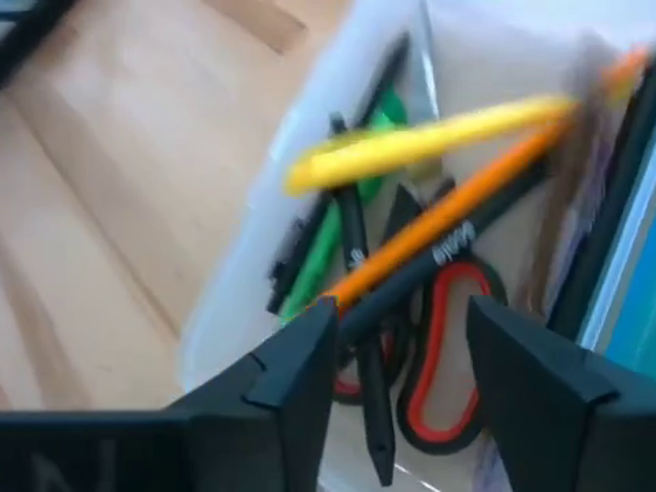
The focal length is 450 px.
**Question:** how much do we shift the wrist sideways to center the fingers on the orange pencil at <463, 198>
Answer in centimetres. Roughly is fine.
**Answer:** Just about 2 cm right.

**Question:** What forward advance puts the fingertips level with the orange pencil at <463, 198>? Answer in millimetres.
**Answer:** 58 mm.

